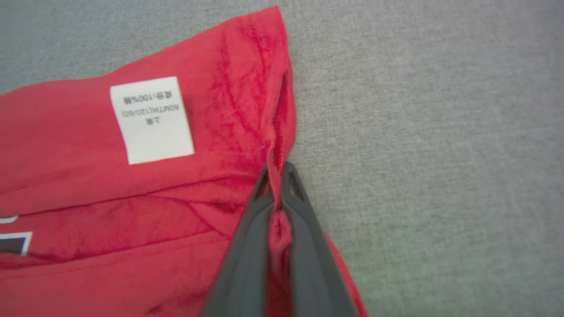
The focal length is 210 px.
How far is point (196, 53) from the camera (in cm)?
11.0
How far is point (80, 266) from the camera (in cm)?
8.8
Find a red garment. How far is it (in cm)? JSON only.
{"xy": [132, 223], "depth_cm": 9.5}
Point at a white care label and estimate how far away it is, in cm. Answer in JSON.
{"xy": [147, 104], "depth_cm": 8.3}
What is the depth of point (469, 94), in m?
0.099
